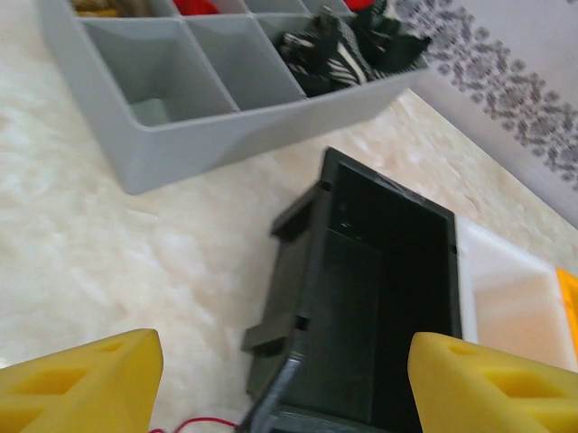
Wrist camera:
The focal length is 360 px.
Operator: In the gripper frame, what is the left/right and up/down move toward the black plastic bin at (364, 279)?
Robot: right by 2.7 inches, down by 4.3 inches
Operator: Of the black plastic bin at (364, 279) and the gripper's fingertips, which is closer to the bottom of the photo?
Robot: the gripper's fingertips
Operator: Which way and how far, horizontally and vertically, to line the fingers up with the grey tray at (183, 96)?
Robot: left by 2.9 inches, up by 1.5 inches
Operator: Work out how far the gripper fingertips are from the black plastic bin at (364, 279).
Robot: 8.9 inches
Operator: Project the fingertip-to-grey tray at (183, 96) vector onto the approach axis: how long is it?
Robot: 7.8 inches
